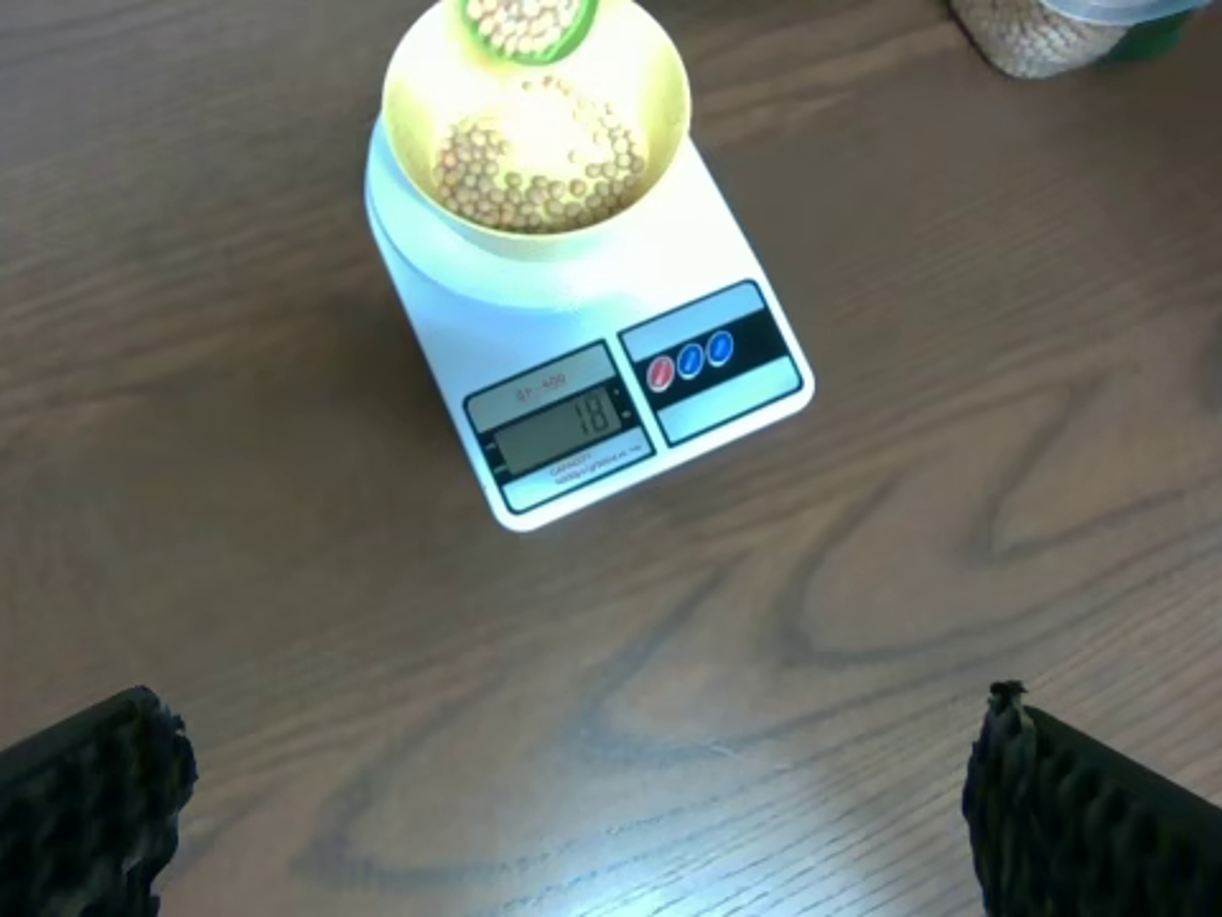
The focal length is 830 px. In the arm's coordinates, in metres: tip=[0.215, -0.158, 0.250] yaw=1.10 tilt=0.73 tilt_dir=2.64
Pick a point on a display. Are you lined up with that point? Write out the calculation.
Display: at (576, 421)
Going straight down, the gripper lands at: (566, 710)
Error right in the image ≈ 0.003 m
Error up in the image ≈ 0.118 m
Image right, in the arm's axes = (cos(yaw), sin(yaw)) = (cos(1.10), sin(1.10)) = (0.454, 0.891)
Image up, in the arm's axes = (-sin(yaw), cos(yaw)) = (-0.891, 0.454)
Move = error right * image right + error up * image up = 0.003 * (0.454, 0.891) + 0.118 * (-0.891, 0.454) = (-0.104, 0.056) m
Target = tip + move = (0.215, -0.158) + (-0.104, 0.056) = (0.111, -0.102) m
Length of the move = sqrt((-0.104)^2 + 0.056^2) = 0.118 m
Lined up (within 0.02 m)? 0.118 >= 0.02, so no
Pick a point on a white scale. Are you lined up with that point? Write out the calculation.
White scale: at (617, 360)
Going straight down, the gripper lands at: (566, 710)
Error right in the image ≈ 0.020 m
Error up in the image ≈ 0.146 m
Image right, in the arm's axes = (cos(yaw), sin(yaw)) = (cos(1.10), sin(1.10)) = (0.454, 0.891)
Image up, in the arm's axes = (-sin(yaw), cos(yaw)) = (-0.891, 0.454)
Move = error right * image right + error up * image up = 0.020 * (0.454, 0.891) + 0.146 * (-0.891, 0.454) = (-0.121, 0.084) m
Target = tip + move = (0.215, -0.158) + (-0.121, 0.084) = (0.094, -0.074) m
Length of the move = sqrt((-0.121)^2 + 0.084^2) = 0.147 m
Lined up (within 0.02 m)? 0.147 >= 0.02, so no
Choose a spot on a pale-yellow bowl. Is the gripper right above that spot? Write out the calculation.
Pale-yellow bowl: at (446, 80)
Going straight down, the gripper lands at: (566, 710)
Error right in the image ≈ -0.053 m
Error up in the image ≈ 0.252 m
Image right, in the arm's axes = (cos(yaw), sin(yaw)) = (cos(1.10), sin(1.10)) = (0.454, 0.891)
Image up, in the arm's axes = (-sin(yaw), cos(yaw)) = (-0.891, 0.454)
Move = error right * image right + error up * image up = -0.053 * (0.454, 0.891) + 0.252 * (-0.891, 0.454) = (-0.249, 0.067) m
Target = tip + move = (0.215, -0.158) + (-0.249, 0.067) = (-0.034, -0.091) m
Length of the move = sqrt((-0.249)^2 + 0.067^2) = 0.258 m
Lined up (within 0.02 m)? 0.258 >= 0.02, so no
